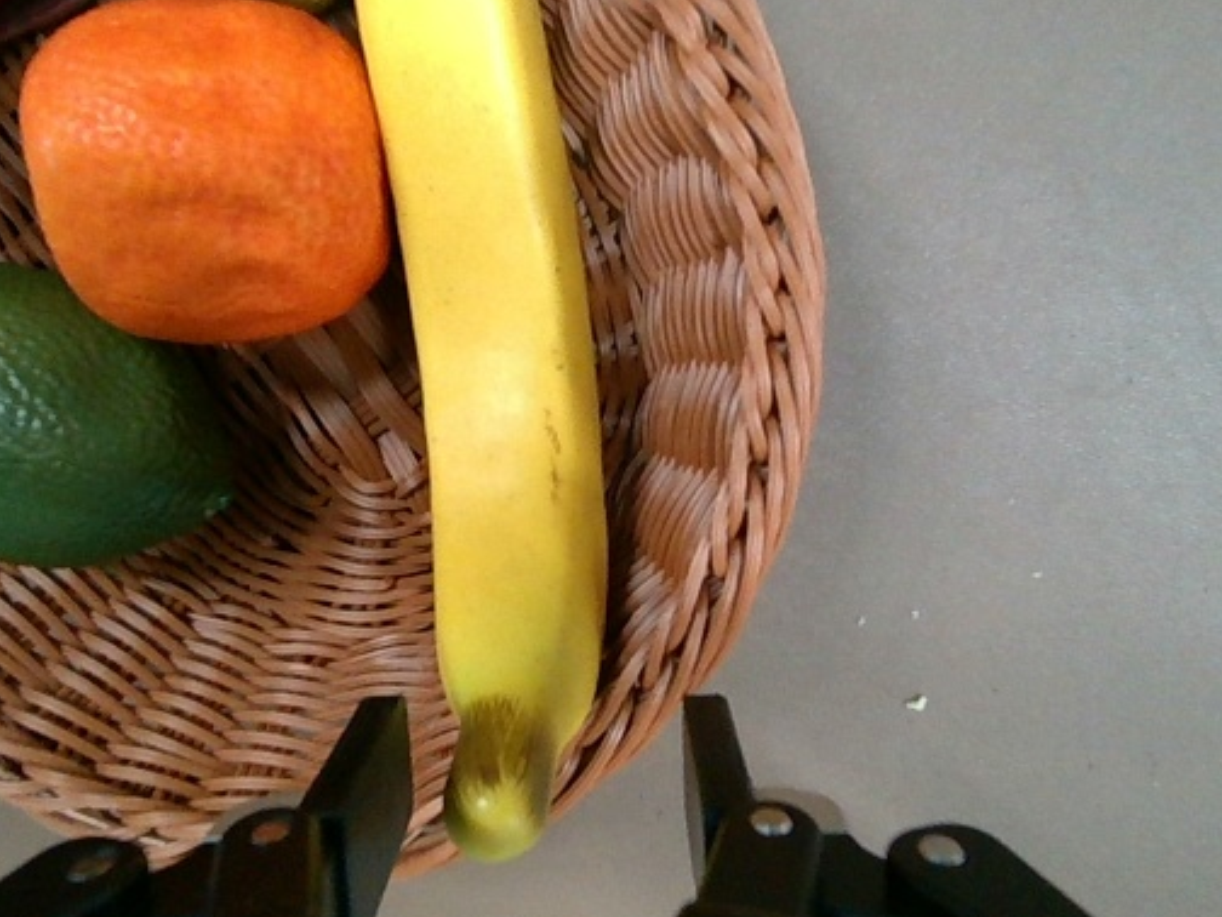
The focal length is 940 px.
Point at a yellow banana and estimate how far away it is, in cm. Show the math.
Location: (493, 314)
Endpoints: (417, 346), (590, 327)
Apparent size = √((590 - 417)² + (346 - 327)²) = 174 px
True size ≈ 3.6 cm
Distance from the camera = focal length · true size / apparent size = 940 · 3.6 / 174 = 19.4 cm
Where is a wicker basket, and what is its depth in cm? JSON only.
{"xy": [723, 314], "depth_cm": 17.9}
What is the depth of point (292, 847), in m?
0.114
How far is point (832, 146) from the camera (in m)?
0.234
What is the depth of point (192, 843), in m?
0.204
